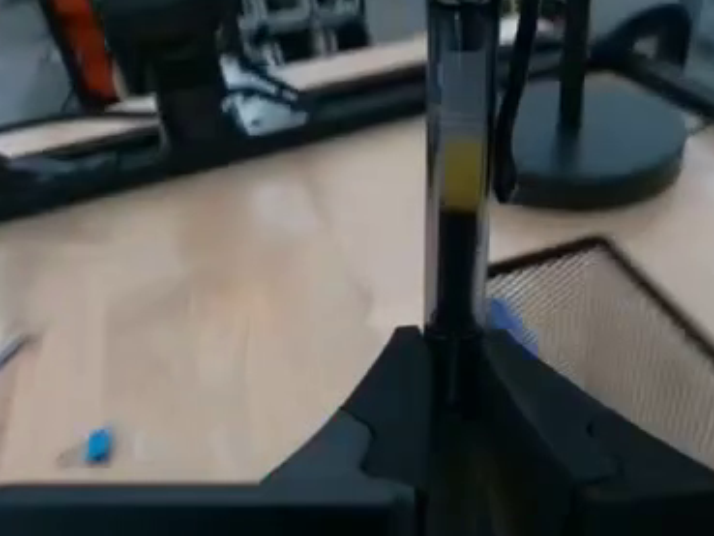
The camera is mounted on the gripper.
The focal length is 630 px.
For the spot at (451, 378) and the spot at (318, 310), whose distance to the camera is larger? the spot at (318, 310)
Now find how far the spot at (614, 432) is from the spot at (88, 308). Roughly is fine. 14 in
Depth of the spot at (614, 432) from the viewer? Roughly is fine. 3 in
What's the front-to-back distance from the spot at (544, 531) to the spot at (244, 4), relative to the camera? Roughly is fine. 74 in
I'm wondering how far the spot at (318, 310) is from the spot at (244, 4). Roughly is fine. 72 in
